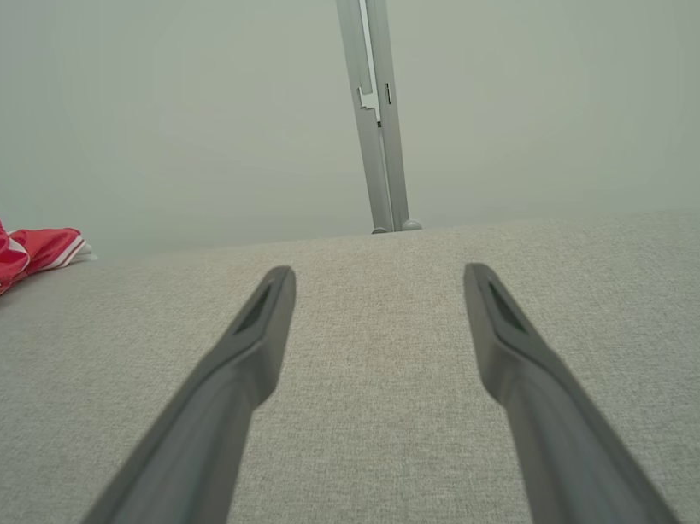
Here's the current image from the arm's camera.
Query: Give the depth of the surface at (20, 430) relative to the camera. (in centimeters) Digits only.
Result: 30.6
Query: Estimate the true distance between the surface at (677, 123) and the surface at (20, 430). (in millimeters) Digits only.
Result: 936
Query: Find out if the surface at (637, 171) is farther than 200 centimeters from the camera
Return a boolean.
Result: false
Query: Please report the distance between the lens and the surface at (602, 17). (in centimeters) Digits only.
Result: 61.7
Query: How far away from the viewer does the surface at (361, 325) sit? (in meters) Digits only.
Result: 0.337
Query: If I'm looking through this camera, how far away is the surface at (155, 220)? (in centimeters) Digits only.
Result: 89.1
